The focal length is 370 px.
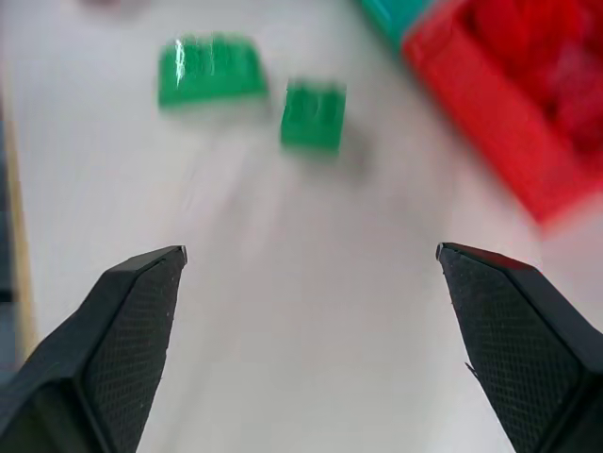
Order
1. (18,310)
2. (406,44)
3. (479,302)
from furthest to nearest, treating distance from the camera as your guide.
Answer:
(406,44) > (18,310) > (479,302)

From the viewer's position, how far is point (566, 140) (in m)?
0.162

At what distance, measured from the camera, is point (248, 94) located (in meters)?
0.213

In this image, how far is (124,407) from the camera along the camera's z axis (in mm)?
66

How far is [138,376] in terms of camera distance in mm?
71

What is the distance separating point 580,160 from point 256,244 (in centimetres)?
15.1

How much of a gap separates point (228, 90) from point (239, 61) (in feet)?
0.055

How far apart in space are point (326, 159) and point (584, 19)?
0.469 feet

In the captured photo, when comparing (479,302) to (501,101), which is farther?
(501,101)

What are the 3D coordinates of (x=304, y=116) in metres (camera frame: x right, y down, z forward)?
(0.004, -0.056, 0.190)

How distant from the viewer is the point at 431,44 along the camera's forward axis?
0.639 feet

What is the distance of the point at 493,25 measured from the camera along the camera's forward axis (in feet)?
0.593

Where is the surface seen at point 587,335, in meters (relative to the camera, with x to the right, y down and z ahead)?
(0.048, 0.018, 0.061)

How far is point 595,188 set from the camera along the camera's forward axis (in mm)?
159

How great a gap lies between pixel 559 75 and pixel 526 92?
18mm

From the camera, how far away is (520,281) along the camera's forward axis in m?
0.072

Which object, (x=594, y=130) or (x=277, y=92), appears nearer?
(x=594, y=130)

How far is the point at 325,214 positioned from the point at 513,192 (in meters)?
0.093

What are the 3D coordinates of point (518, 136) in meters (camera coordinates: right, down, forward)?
(0.106, -0.043, 0.176)

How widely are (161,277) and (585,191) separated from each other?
176mm

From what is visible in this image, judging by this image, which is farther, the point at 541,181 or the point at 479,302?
the point at 541,181

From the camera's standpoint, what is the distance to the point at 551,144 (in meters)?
0.164

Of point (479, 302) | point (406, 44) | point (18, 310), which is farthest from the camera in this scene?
point (406, 44)
